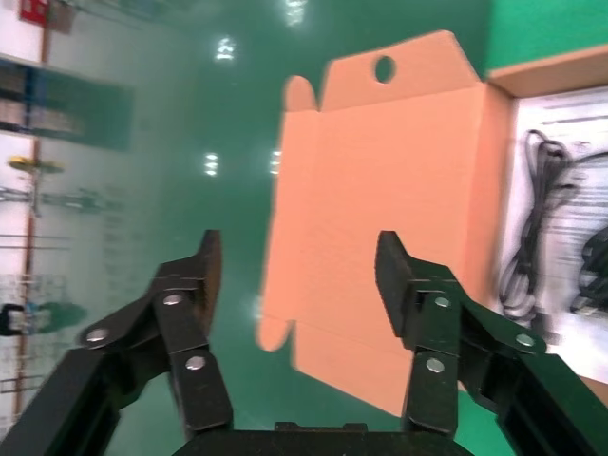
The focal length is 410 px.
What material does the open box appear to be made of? Brown cardboard
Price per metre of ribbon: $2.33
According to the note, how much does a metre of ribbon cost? $2.33
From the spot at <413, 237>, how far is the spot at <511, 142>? About 0.092 meters
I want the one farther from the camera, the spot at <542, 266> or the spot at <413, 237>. The spot at <413, 237>
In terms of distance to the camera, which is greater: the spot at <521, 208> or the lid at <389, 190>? The lid at <389, 190>
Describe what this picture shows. A black two-fingered gripper is held above a shiny green surface, facing an open cardboard box with black cables inside.
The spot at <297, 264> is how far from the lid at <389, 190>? About 0.118 meters
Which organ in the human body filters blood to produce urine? The kidney
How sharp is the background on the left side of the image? It looks blurry and out of focus.
